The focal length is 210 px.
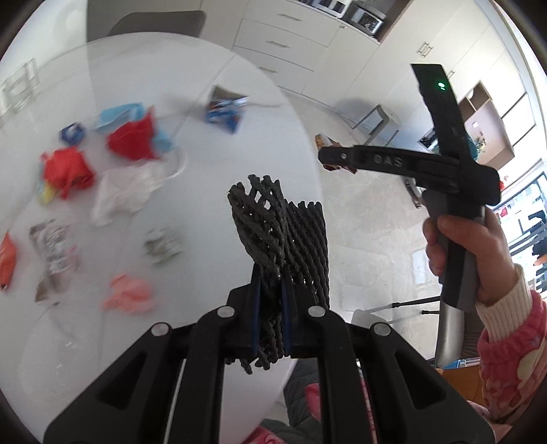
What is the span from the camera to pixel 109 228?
186mm

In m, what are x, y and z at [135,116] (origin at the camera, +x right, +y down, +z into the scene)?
(-0.194, -0.150, 0.223)

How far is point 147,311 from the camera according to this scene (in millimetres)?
170

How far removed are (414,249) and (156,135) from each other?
1.981 meters

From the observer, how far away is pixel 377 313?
1172mm

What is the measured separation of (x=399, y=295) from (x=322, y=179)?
105.3cm

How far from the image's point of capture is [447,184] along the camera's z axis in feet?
0.328

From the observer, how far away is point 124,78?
29.0cm

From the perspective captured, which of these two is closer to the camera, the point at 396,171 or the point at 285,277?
the point at 285,277

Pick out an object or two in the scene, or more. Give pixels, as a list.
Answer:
- black mesh bag [284,232]

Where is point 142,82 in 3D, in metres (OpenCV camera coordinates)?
(-0.268, -0.289, 0.298)

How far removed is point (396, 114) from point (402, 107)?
124mm

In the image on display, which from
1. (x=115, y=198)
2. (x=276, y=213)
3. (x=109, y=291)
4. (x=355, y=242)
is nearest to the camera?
(x=276, y=213)

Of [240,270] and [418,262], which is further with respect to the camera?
[418,262]

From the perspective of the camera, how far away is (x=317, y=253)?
13.4 centimetres

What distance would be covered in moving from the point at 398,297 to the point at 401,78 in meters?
2.043

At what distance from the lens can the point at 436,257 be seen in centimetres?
13.8

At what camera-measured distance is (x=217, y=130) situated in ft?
0.980
